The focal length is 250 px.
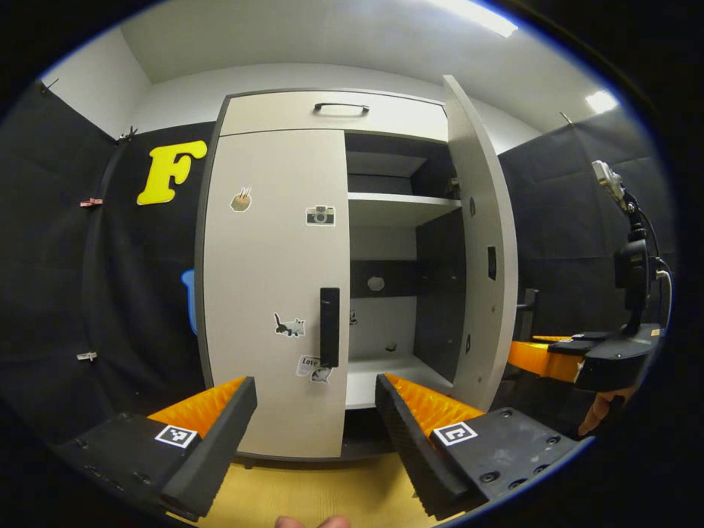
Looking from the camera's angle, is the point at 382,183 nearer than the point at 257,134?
No

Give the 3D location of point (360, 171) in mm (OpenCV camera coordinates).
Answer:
(35, -317, 690)

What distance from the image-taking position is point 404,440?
7.9 centimetres

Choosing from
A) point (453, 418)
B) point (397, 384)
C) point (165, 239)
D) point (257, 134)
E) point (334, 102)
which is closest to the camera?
point (453, 418)

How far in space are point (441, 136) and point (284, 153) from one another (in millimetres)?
353

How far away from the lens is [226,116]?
38.5 centimetres

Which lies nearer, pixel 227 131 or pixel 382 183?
pixel 227 131

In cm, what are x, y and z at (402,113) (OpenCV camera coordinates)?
(13.5, -38.8, 44.9)

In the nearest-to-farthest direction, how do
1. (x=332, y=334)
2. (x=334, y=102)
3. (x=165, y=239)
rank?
(x=332, y=334), (x=334, y=102), (x=165, y=239)

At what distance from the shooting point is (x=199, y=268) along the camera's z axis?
1.177 ft

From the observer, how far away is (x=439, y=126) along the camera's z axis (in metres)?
0.458

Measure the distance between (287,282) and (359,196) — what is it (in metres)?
0.232

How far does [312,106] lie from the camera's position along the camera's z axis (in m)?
0.420

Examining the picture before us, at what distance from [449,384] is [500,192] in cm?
44.9

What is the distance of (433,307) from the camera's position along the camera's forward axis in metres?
0.618

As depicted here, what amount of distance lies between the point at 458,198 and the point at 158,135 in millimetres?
1207

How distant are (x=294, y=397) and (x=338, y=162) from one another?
1.673ft

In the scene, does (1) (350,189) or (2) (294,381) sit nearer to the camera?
(2) (294,381)

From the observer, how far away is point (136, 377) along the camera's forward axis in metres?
0.593

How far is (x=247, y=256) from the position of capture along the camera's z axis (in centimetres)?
37.8

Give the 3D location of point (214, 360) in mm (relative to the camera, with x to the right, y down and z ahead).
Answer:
(-245, 204, 357)

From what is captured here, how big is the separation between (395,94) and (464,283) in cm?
53.1

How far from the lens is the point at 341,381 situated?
0.397 m
